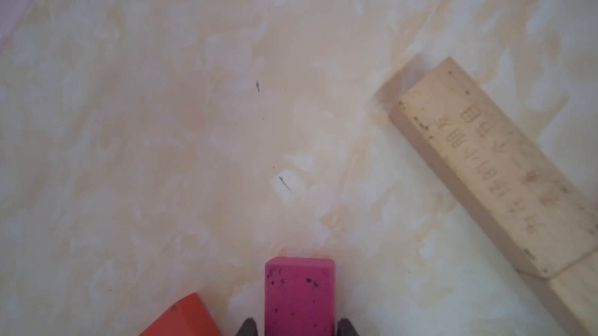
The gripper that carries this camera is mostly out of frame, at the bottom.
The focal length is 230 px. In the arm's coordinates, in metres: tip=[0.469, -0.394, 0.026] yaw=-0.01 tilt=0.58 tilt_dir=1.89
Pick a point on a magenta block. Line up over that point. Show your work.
Magenta block: pixel (299, 334)
Spot straight below the gripper: (296, 330)
Gap right in the image: about 0.002 m
Gap up in the image: about 0.002 m
Image right, in the arm's axes = (cos(yaw), sin(yaw)) = (cos(-0.01), sin(-0.01)) = (1.000, -0.010)
Image up, in the arm's axes = (-sin(yaw), cos(yaw)) = (0.010, 1.000)
Move = gap right * image right + gap up * image up = 0.002 * (1.000, -0.010) + 0.002 * (0.010, 1.000) = (0.002, 0.002) m
Target = tip + move = (0.469, -0.394) + (0.002, 0.002) = (0.471, -0.392) m
Length of the move = sqrt(0.002^2 + 0.002^2) = 0.003 m
Lined up already (within 0.02 m)? 0.003 < 0.02, so yes
